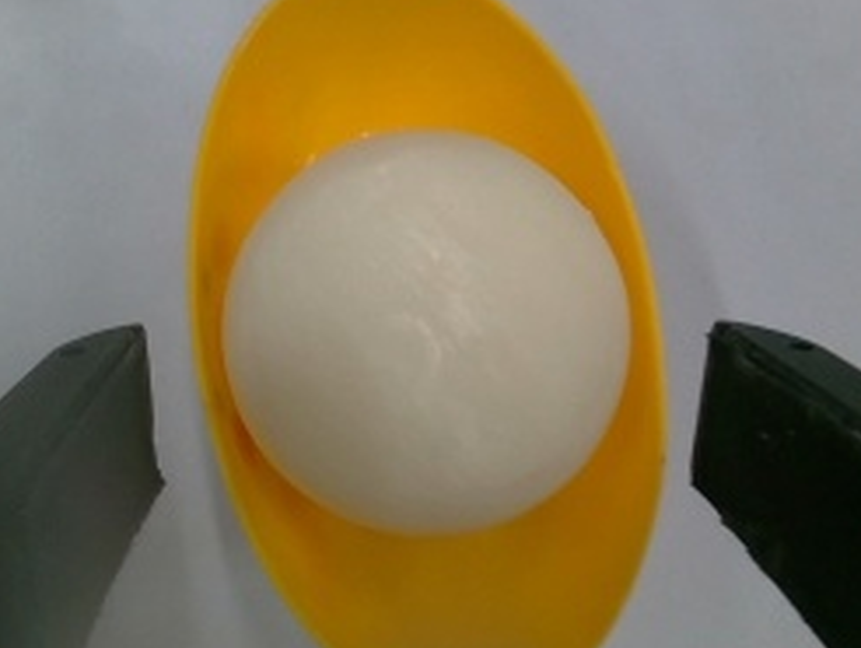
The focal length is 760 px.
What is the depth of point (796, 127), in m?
0.18
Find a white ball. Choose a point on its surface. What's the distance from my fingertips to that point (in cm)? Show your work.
Where the fingertips would meet: at (419, 366), depth ≈ 11.2 cm
White ball: at (425, 327), depth ≈ 10.6 cm
Ahead = object depth − fingertip depth = 10.6 − 11.2 = -0.6 cm
Right of the fingertips ≈ 0.0 cm
Down from the fingertips ≈ -0.6 cm
Straight-line distance = √(ahead² + right² + down²) = √((-0.6)² + 0.0² + (-0.6)²) = 0.8 cm
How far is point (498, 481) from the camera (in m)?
0.11
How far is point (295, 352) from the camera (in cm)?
10.9
